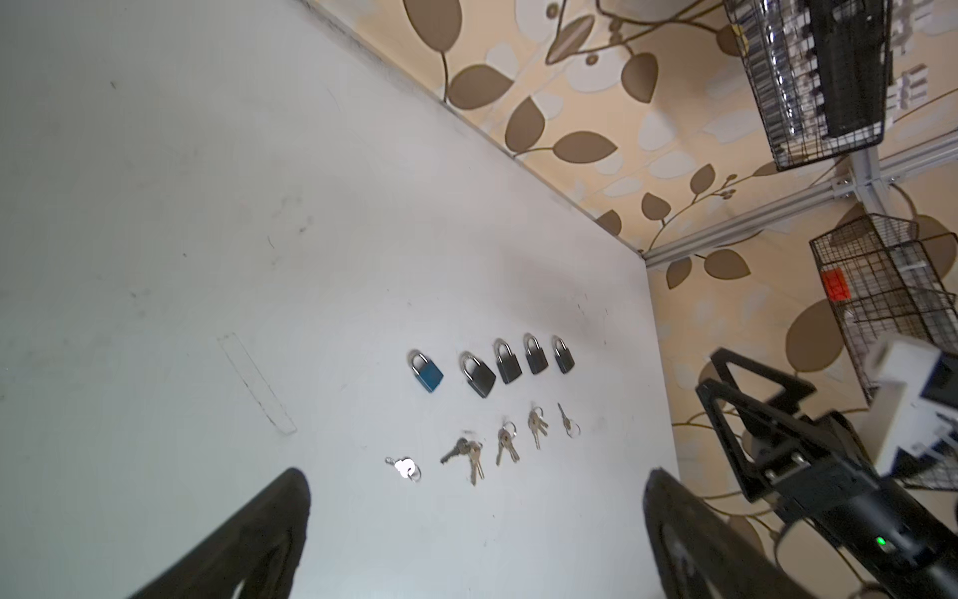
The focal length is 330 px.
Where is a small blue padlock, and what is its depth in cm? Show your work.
Pixel: (427, 371)
Opposite edges: (409, 353), (438, 385)
Span in the image = √((438 − 409)² + (385 − 353)²) = 43 px
True span ≈ 4.6 cm
Depth = focal length × true span / span in the image = 330 × 4.6 / 43 = 35.3 cm
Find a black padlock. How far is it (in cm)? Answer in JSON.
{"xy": [537, 358], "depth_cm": 48.8}
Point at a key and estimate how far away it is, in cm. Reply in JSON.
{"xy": [460, 450], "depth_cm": 37.4}
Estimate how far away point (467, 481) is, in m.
0.370
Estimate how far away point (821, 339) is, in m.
0.641
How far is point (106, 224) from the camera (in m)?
0.237
